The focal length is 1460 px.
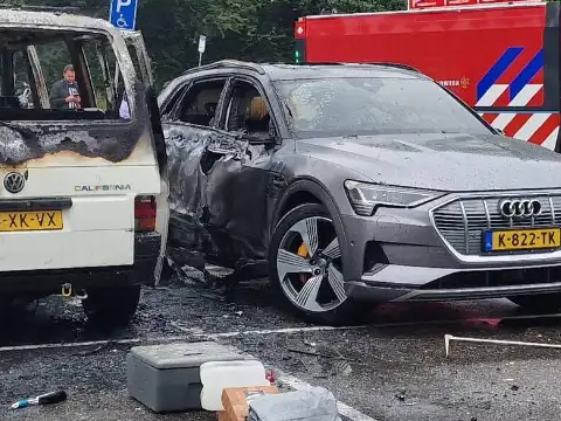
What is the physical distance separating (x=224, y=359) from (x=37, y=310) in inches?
126

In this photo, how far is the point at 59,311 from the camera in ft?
31.5

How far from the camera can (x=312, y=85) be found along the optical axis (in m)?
10.0

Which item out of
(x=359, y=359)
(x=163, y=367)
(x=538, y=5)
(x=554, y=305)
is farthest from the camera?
(x=538, y=5)

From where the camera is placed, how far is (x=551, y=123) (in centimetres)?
2192

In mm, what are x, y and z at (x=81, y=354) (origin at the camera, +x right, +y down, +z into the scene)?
(-1082, 785, 8020)

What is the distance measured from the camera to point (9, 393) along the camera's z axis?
704cm

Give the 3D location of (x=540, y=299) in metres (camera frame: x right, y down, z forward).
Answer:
(1.65, 0.57, 9.23)

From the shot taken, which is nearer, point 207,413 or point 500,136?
point 207,413

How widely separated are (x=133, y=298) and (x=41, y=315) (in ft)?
3.24

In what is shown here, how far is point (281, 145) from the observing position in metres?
9.49

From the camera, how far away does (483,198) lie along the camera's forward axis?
8.42 meters

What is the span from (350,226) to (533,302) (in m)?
1.51

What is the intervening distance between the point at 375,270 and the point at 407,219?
0.35 metres

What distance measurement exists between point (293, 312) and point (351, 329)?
1.77 feet

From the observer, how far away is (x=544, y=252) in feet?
28.0

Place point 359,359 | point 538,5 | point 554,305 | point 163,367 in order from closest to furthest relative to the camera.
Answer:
point 163,367, point 359,359, point 554,305, point 538,5

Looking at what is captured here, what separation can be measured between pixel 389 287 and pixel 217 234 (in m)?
2.01

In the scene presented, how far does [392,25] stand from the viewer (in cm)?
2526

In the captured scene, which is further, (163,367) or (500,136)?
(500,136)

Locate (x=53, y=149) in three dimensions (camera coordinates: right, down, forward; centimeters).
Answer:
(-123, -33, 802)

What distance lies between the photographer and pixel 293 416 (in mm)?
5999

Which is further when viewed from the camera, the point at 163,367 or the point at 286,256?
the point at 286,256
